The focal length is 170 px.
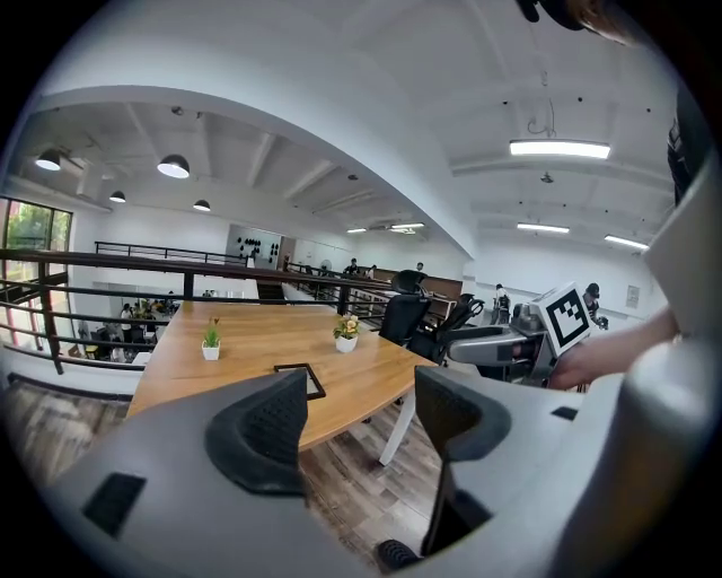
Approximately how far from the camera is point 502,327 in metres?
0.217

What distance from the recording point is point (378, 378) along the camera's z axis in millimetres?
539

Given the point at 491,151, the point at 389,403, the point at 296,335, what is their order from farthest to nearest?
the point at 491,151
the point at 296,335
the point at 389,403

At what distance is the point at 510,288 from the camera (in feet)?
12.751

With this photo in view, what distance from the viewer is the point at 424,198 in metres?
2.259

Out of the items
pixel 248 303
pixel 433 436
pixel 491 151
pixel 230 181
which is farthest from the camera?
pixel 230 181

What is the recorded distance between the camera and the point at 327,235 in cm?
583.2

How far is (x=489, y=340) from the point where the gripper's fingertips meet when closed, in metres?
0.160

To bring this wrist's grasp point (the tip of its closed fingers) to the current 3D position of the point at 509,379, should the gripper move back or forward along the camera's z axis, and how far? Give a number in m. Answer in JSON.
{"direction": "forward", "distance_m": 0.078}

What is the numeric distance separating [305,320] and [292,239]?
5429mm

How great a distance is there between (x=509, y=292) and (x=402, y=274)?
480.9cm

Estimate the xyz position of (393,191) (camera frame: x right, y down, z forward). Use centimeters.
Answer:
(38.8, -117.8, 190.3)

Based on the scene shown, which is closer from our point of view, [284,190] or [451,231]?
[451,231]

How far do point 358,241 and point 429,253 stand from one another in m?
2.495

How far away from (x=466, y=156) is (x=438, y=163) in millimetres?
541

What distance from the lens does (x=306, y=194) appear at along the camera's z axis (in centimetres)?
484.2

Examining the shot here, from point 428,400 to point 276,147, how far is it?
4491 mm

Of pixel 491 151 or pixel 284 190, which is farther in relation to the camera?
pixel 284 190

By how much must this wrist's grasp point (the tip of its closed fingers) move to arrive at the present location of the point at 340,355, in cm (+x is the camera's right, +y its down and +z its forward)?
(-9.3, 21.8, 54.5)

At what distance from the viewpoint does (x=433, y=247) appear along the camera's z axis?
5.264 meters

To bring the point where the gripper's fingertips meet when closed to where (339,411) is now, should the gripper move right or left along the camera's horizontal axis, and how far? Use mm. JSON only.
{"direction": "left", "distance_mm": 63}

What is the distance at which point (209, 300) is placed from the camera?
0.857 meters

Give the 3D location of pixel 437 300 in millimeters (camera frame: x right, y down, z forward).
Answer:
(2371, 417, 5066)

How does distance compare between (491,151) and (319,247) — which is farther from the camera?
(319,247)

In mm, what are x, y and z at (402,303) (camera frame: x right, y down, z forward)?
(251, 96, 1028)

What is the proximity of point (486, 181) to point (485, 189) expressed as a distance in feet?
0.919

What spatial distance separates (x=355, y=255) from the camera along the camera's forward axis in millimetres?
5892
